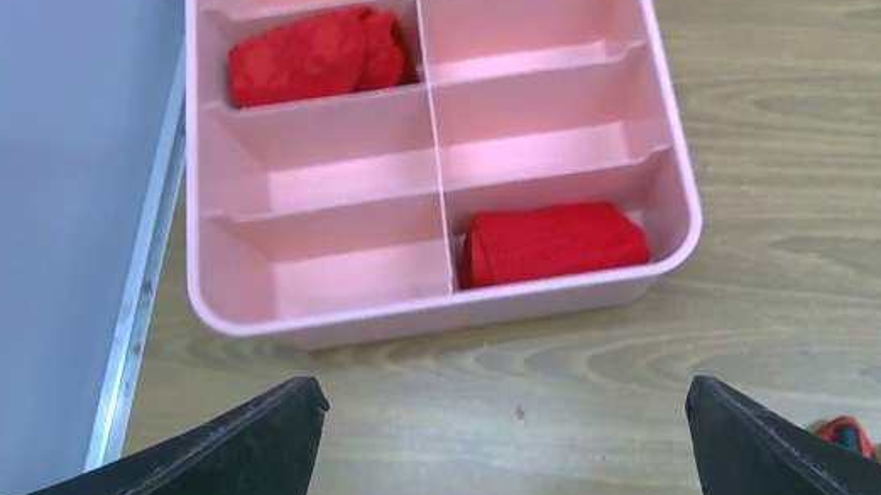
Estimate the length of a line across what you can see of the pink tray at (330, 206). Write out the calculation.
True span ≈ 23.7 cm
Edges: (189, 122), (677, 118)
Apparent span = √((677 - 189)² + (122 - 118)²) = 488 px
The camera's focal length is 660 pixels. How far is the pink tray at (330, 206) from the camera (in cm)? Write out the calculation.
Distance from the camera = focal length × true span / apparent span = 660 × 23.7 / 488 = 32.1 cm
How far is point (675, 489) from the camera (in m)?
0.353
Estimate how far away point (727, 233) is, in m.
0.390
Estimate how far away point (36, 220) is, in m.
0.350
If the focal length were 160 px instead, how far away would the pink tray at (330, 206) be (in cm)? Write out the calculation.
Distance from the camera = focal length × true span / apparent span = 160 × 23.7 / 488 = 7.8 cm
